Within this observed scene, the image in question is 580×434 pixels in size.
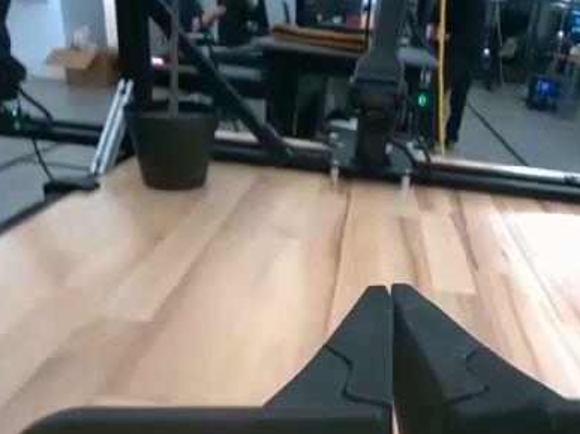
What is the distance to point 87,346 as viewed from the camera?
1.185 feet

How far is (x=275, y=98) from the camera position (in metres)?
1.24

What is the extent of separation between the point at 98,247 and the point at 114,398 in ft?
0.70

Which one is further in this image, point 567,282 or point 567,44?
point 567,44

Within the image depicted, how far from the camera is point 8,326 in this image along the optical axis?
1.239 ft

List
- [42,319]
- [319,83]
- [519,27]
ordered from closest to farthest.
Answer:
[42,319] → [319,83] → [519,27]

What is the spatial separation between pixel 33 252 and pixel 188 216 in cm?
16.0

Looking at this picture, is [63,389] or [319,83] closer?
[63,389]

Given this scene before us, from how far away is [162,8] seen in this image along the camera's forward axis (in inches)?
26.96

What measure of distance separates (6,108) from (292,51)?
62.3 cm

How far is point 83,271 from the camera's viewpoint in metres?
0.45

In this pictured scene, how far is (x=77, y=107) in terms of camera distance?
448.7 centimetres

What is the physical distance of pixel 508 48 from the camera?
552.0cm

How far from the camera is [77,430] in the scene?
0.04 m

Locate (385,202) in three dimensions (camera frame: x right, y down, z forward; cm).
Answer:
(13.2, -1.9, 65.3)

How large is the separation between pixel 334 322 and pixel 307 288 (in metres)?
0.06

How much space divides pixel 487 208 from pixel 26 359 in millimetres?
565

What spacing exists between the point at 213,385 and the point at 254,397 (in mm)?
29

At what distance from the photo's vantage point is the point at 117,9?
27.46 inches

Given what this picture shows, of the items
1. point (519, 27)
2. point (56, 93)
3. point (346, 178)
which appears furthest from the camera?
point (519, 27)

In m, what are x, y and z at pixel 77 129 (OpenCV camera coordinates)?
(-0.340, -0.141, 0.823)

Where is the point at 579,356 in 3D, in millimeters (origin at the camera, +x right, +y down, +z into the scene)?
(233, 113, 365)

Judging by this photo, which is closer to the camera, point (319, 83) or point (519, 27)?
point (319, 83)
